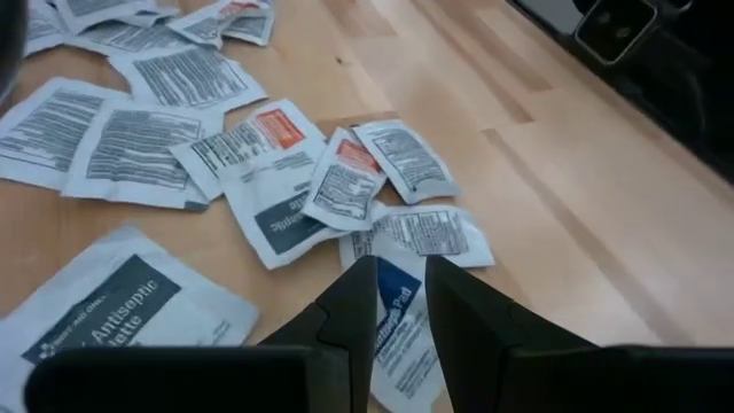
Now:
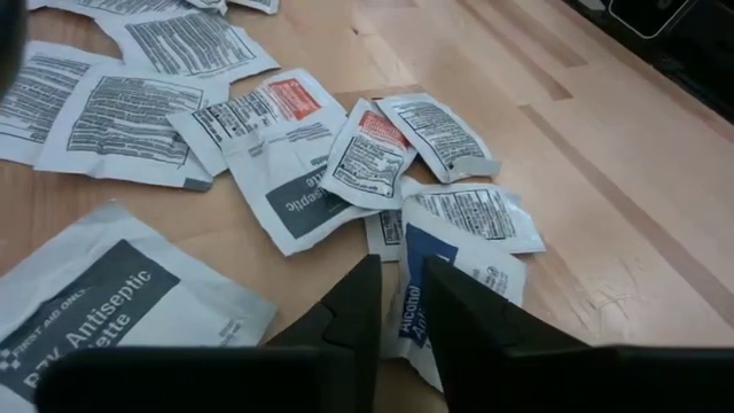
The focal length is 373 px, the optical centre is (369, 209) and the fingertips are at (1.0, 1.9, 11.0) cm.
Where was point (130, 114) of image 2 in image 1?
[138, 144]
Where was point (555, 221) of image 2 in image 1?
[505, 238]
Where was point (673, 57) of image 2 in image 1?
[633, 82]
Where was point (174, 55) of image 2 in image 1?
[176, 88]
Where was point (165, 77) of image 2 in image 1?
[168, 109]
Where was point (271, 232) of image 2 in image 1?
[257, 248]
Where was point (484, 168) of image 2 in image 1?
[445, 189]
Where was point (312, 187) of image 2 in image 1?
[294, 210]
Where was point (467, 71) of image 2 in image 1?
[439, 97]
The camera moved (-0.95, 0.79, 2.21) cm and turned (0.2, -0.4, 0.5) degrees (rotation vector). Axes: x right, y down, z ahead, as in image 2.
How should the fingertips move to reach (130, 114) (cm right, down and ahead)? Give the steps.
Same point in image 1: (138, 144)
Lens distortion: small
Without the rotation = (138, 144) rotated by (-0.2, 0.4, -0.5) degrees = (141, 148)
Shift in y = 148 - 114 = 34 px
Pixels from centre = 148 - 209 = -61 px
Depth = (focal length * move down - pixels from centre * move ahead) / shift = (373 * 0.79 - (-61) * 2.21) / 34 = (294.67 - (-134.81)) / 34 = 429.48 / 34 = 12.6 cm
Right of the camera ~ -8.2 cm
Down from the camera ~ -3.3 cm
Offset = (right, down, depth) - fingertips = (-8.2, -3.3, 12.6) - (1.0, 1.9, 11.0) = (-9.2, -5.2, 1.6) cm
Is that point where the fingertips would close? no
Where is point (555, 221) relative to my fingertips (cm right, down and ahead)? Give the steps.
Same point in image 1: (505, 238)
Lens distortion: small
Without the rotation = (505, 238) rotated by (-0.2, 0.4, -0.5) degrees = (508, 238)
Shift in x = 508 - 555 = -47 px
Pixels from centre = 508 - 369 = 139 px
Depth = (focal length * move right - pixels from centre * move ahead) / shift = (373 * (-0.95) - 139 * 2.21) / (-47) = (-354.35 - 307.19) / (-47) = -661.54 / (-47) = 14.1 cm
Right of the camera = (x - centre x) * depth / focal length = (555 - 369) * 14.1 / 373 = 7.0 cm
Down from the camera = (y - centre y) * depth / focal length = (221 - 209) * 14.1 / 373 = 0.5 cm
Offset = (right, down, depth) - fingertips = (7.0, 0.5, 14.1) - (1.0, 1.9, 11.0) = (6.0, -1.4, 3.1) cm
Is that point where the fingertips would close? no
